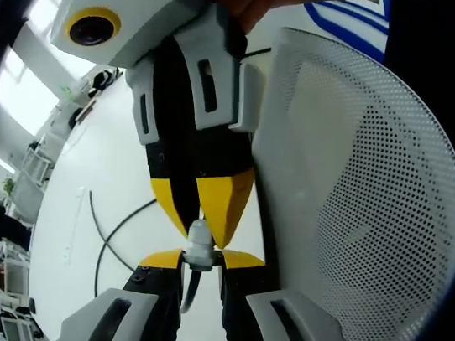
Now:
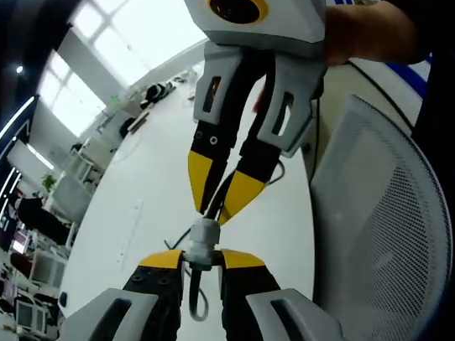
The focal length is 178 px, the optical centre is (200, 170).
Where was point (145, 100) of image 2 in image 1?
[93, 88]
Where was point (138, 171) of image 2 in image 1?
[80, 159]
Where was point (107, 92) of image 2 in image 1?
[59, 85]
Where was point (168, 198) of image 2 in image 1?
[104, 183]
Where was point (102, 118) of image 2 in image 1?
[56, 113]
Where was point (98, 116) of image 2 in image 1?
[52, 112]
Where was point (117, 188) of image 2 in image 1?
[63, 180]
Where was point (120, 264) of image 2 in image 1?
[67, 259]
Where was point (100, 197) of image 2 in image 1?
[52, 193]
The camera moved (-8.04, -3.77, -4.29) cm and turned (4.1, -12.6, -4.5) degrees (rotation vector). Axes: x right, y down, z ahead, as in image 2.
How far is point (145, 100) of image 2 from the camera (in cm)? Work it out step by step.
Same point in image 1: (93, 88)
Lens distortion: too large to triangulate
Estimated depth ≈ 144.7 cm
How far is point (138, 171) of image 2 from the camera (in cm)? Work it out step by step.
Same point in image 1: (80, 159)
Lens distortion: too large to triangulate
Estimated depth ≈ 82.8 cm
